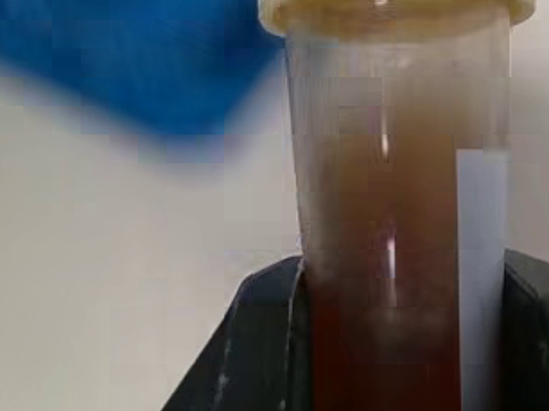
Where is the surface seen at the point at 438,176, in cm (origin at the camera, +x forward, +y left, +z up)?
(7.5, -1.8, 0.3)

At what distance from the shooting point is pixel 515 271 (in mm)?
80

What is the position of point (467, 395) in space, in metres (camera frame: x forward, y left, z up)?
(0.076, -0.021, -0.021)

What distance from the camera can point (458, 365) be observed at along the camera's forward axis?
76 mm

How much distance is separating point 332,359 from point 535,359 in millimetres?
22

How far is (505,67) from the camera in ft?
0.270

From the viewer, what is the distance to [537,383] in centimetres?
6.8

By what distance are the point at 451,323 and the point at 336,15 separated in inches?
1.42

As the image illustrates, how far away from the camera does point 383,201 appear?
0.250 ft

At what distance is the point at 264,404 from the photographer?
6.4cm

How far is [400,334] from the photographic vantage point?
2.98 inches

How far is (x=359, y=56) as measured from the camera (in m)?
0.077

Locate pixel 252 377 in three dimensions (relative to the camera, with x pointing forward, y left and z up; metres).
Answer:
(0.067, 0.002, -0.016)

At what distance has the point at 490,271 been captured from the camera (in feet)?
0.255

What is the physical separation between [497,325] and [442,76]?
0.029 m
